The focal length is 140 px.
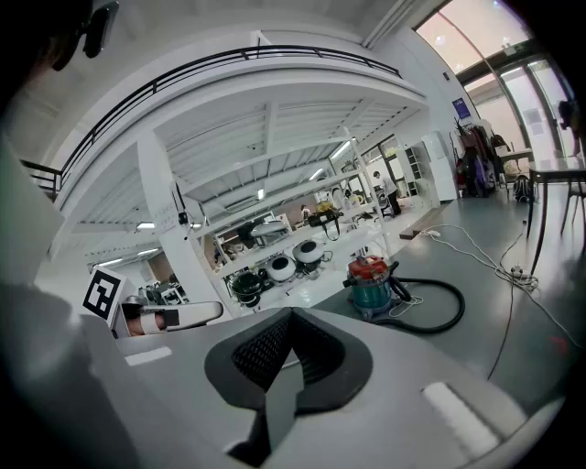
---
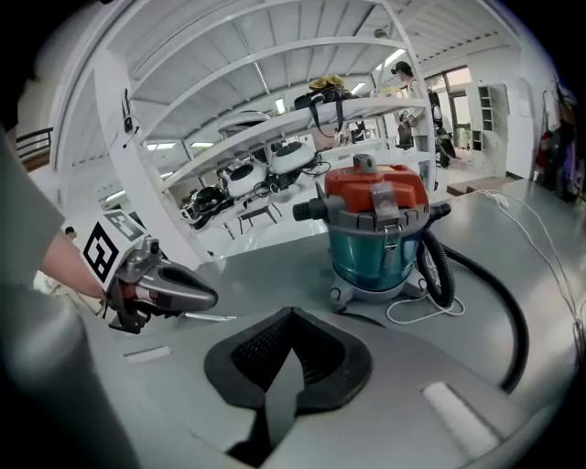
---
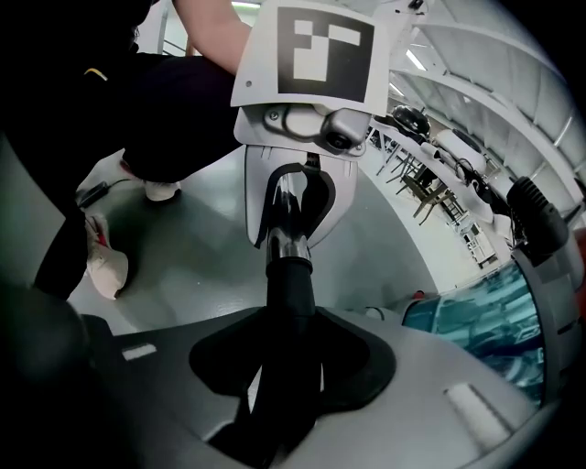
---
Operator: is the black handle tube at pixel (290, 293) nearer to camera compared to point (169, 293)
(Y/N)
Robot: Y
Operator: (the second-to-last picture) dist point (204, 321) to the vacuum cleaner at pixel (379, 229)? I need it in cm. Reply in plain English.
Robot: Taking depth into account, point (204, 321) and the vacuum cleaner at pixel (379, 229) are 82.1 cm apart.
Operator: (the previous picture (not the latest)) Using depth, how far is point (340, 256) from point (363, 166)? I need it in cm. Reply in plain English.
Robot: A straight line from point (340, 256) to point (363, 166) would be 27.0 cm long.
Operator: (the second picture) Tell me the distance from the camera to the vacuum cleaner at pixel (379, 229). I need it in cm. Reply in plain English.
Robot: Relative to the camera, the vacuum cleaner at pixel (379, 229) sits at a depth of 27.1 cm.
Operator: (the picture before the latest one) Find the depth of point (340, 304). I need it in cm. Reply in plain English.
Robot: The estimated depth of point (340, 304) from the camera is 44.0 cm.
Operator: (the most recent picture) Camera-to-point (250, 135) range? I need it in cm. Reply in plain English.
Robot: Along the camera's viewing axis, point (250, 135) is 8.8 cm out.
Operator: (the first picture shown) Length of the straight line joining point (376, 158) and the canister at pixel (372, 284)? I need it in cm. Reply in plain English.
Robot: The straight-line distance between point (376, 158) and the canister at pixel (372, 284) is 513.1 cm.
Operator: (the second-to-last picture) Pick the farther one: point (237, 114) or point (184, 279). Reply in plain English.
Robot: Between point (237, 114) and point (184, 279), the greater distance from the camera belongs to point (237, 114).
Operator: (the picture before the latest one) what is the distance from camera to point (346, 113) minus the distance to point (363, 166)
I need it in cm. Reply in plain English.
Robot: Relative to the camera, point (346, 113) is deeper than point (363, 166) by 57.5 cm.
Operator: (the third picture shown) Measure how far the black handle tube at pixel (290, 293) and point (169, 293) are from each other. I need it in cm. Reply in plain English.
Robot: The estimated distance from point (169, 293) to the black handle tube at pixel (290, 293) is 28.2 cm.
